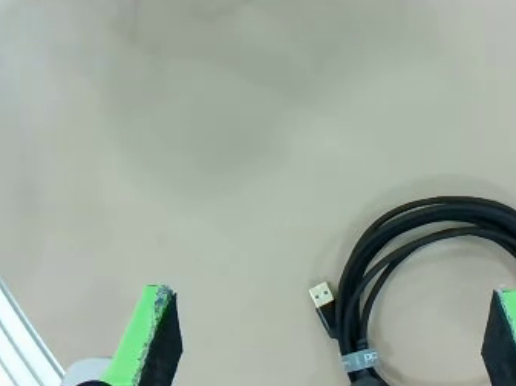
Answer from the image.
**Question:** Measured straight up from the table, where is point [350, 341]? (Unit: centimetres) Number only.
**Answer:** 1.5

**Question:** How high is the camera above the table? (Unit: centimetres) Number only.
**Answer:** 34.7

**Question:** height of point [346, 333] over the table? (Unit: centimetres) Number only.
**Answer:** 1.6

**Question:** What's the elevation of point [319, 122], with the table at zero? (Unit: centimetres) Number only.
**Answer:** 0.0

